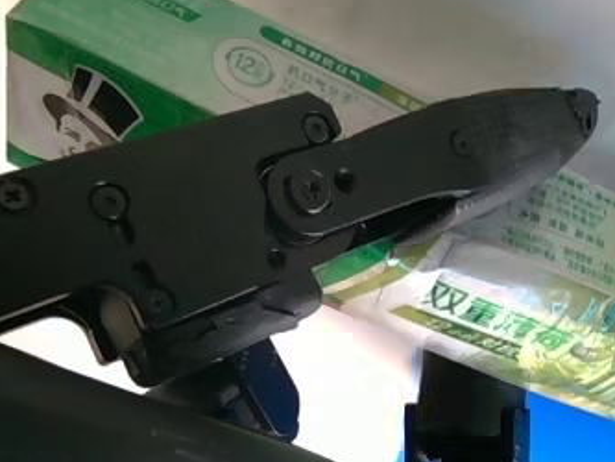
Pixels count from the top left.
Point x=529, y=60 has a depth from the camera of 0.14 m.
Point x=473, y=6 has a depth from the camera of 0.14 m.
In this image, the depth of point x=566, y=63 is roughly 0.14 m.
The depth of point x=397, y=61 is 0.16 m.
